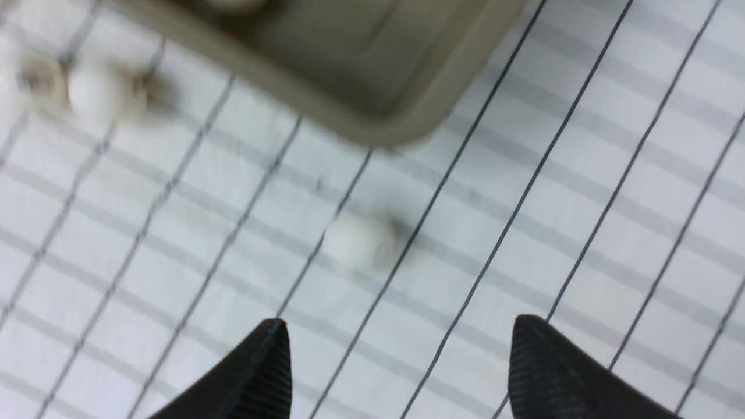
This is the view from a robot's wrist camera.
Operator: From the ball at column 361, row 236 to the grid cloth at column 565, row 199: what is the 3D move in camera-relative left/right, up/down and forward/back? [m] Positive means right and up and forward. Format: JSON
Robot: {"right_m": 0.127, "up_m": 0.022, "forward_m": 0.021}
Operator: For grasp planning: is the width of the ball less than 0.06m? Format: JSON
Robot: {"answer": true}
